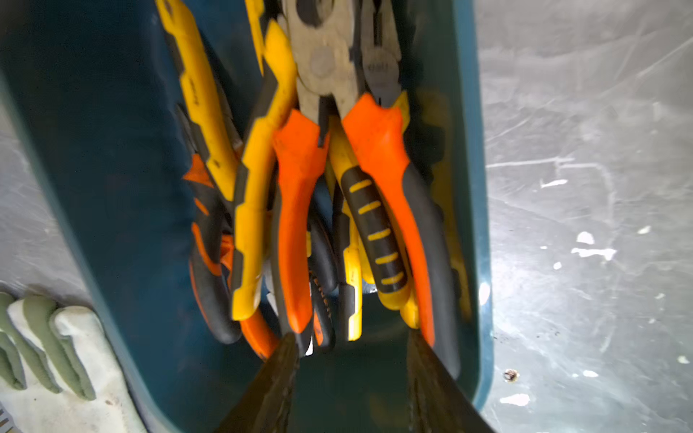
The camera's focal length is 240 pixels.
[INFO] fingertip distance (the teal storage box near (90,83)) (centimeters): 15.6
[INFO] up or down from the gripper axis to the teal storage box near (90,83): up
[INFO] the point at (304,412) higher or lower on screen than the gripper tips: lower
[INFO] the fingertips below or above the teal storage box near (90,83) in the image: below
